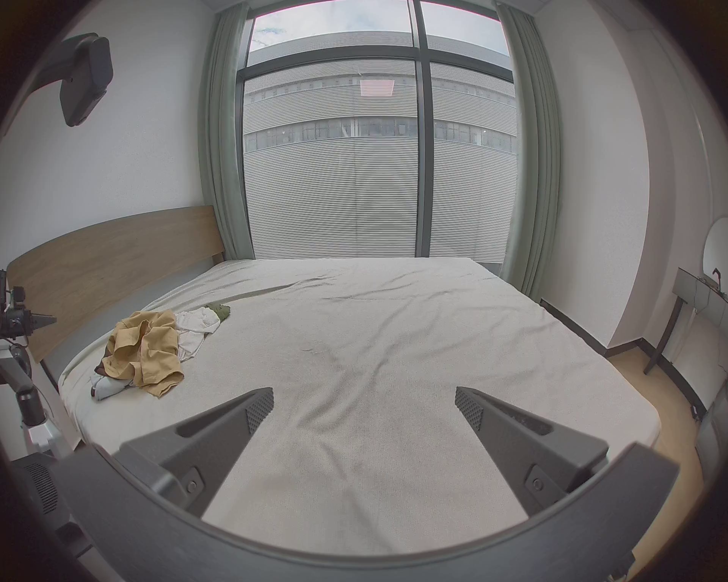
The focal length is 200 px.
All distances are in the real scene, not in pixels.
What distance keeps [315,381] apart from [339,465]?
0.19 meters

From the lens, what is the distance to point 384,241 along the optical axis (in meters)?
1.51

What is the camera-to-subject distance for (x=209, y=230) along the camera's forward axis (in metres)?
1.23

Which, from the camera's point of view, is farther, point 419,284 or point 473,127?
point 473,127

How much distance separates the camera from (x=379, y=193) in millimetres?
1383

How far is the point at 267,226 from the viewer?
1453mm

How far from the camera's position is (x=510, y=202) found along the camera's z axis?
1223 millimetres

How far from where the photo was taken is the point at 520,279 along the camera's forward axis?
4.314ft

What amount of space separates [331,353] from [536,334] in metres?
0.66

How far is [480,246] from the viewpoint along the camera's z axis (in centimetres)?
139.5

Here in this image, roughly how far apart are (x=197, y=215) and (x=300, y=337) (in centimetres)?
134.4

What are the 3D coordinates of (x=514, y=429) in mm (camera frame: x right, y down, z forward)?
(52, 47, 48)

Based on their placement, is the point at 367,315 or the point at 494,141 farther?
the point at 494,141

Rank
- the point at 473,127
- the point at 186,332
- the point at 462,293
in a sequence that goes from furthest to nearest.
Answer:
the point at 473,127 → the point at 462,293 → the point at 186,332

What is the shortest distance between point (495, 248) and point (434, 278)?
85.9 cm

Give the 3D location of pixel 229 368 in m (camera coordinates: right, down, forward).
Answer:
(-0.344, 0.199, 0.428)

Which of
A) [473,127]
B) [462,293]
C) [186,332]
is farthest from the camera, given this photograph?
[473,127]

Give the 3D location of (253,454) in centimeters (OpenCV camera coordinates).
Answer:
(-18.5, 27.5, 24.5)

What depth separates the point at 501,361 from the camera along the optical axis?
423 mm

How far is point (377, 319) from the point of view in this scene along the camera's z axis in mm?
636

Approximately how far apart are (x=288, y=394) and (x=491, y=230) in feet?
5.47

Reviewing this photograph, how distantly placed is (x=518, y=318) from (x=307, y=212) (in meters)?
1.48

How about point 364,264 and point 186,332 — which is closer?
point 186,332
